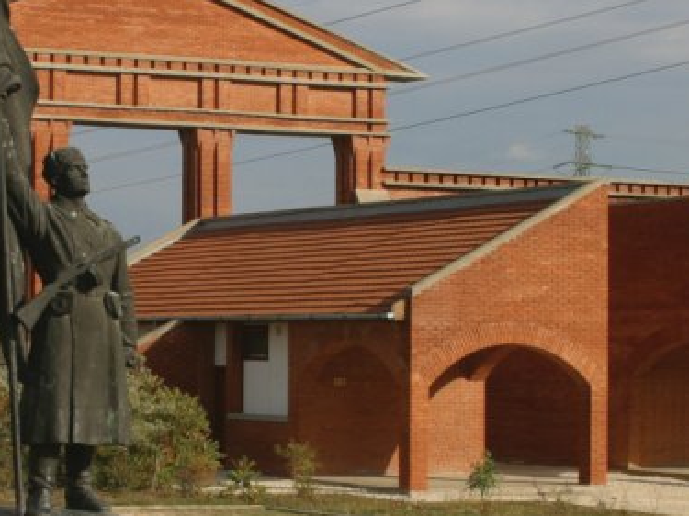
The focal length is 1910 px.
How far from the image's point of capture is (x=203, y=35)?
115ft

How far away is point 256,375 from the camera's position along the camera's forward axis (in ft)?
87.1

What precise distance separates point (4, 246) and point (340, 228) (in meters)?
12.5

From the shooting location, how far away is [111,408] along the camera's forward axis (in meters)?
15.9

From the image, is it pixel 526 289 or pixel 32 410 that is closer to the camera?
pixel 32 410

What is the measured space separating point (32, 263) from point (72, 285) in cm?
71

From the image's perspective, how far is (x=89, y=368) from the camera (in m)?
15.7

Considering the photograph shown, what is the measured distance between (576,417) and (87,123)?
34.8 feet

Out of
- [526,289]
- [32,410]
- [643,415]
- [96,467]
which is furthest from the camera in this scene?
[643,415]

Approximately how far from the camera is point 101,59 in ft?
111

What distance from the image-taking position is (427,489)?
76.0 ft

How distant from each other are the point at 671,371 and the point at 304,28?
34.0ft

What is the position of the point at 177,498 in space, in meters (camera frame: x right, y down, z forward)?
(-1.76, 2.54, 20.05)

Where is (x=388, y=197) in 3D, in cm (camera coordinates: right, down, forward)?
(84, -117, 3692)

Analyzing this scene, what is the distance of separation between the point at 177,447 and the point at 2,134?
6.27 m

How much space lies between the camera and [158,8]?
34713 mm

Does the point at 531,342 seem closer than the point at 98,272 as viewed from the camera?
No

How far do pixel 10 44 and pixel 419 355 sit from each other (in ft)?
29.4

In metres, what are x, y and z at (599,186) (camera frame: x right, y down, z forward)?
(3.33, -0.94, 25.46)

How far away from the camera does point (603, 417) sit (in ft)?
83.0

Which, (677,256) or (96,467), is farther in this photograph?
(677,256)

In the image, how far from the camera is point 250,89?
3568 cm

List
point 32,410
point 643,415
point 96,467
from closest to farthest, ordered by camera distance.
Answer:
point 32,410
point 96,467
point 643,415
